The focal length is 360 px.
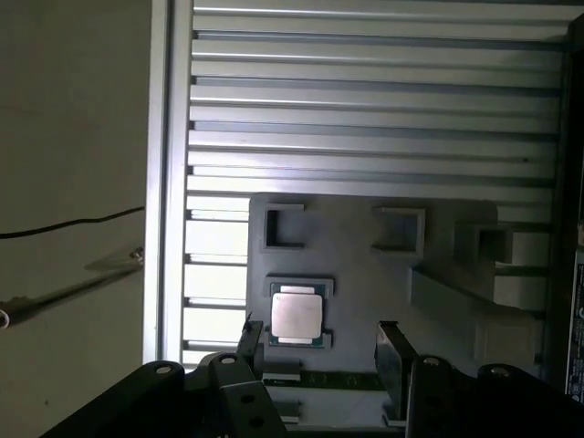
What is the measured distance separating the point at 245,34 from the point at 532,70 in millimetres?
253

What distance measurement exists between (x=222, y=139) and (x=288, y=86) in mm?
75

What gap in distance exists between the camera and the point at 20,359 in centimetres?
119.4

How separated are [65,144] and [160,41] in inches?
41.01

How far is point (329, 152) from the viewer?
318mm

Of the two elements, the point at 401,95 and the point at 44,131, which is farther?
the point at 44,131

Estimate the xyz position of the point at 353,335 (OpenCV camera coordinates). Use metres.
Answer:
(0.053, 0.098, 0.317)

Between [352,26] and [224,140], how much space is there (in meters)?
0.150

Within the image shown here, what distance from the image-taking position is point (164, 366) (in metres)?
0.104

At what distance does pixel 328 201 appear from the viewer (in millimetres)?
314

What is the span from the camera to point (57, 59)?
1146mm

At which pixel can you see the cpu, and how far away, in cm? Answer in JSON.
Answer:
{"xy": [298, 315], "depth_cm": 30.2}

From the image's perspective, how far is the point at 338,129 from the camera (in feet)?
1.042

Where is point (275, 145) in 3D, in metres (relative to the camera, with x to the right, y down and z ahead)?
(-0.016, -0.069, 0.319)

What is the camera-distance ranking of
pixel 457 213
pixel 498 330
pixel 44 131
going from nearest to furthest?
pixel 498 330
pixel 457 213
pixel 44 131

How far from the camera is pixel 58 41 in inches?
45.11

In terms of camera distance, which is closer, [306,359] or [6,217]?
[306,359]

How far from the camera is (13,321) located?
0.420 meters
